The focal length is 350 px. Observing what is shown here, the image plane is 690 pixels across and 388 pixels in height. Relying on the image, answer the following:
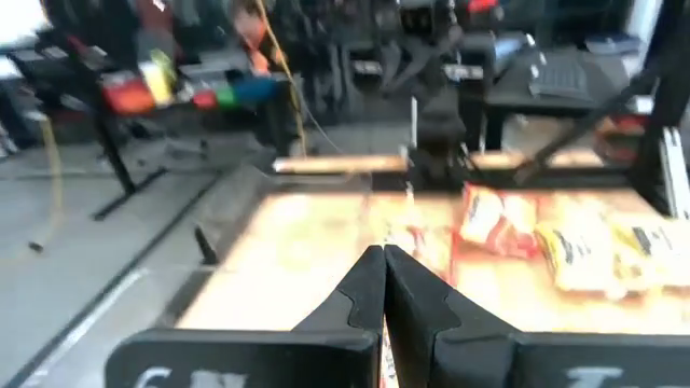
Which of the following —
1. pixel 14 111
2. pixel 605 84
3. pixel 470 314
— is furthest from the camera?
pixel 14 111

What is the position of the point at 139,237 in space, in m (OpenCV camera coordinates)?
(-1.382, 0.265, 2.296)

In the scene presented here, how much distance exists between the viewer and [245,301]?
49.6 cm

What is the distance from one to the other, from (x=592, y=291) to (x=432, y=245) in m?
0.22

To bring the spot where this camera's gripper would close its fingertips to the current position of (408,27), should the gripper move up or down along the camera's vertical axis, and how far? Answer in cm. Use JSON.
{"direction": "up", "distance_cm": 23.2}

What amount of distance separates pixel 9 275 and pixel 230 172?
5.095 ft

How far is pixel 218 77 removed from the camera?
210.7 centimetres

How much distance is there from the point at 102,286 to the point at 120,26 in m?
2.14

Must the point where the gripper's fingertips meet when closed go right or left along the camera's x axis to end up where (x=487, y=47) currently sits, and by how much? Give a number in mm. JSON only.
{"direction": "right", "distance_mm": 148}

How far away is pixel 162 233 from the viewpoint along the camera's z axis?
2.32m

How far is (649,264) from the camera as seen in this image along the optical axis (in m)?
0.42

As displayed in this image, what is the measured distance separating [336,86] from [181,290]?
327.3 cm

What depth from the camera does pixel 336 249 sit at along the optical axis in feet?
1.89

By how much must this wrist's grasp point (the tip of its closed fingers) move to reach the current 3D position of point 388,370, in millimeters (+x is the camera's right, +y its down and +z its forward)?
(32, 161, 253)

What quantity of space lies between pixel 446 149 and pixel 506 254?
0.23 m

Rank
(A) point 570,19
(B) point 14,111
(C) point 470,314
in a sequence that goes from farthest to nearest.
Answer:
(B) point 14,111 → (A) point 570,19 → (C) point 470,314

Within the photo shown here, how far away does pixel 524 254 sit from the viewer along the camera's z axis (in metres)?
0.51

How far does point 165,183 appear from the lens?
3.02 metres

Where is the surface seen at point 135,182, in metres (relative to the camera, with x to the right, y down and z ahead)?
(-1.883, -0.133, 3.066)

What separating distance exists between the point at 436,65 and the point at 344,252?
31.1 centimetres

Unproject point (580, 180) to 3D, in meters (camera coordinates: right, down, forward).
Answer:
(0.434, -0.032, 0.645)

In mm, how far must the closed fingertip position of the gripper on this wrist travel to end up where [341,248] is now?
472

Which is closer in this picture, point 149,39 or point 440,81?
point 440,81

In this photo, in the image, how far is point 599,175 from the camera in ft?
2.14

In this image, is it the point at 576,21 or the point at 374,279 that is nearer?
the point at 374,279

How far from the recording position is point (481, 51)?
39.7cm

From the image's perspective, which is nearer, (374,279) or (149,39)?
(374,279)
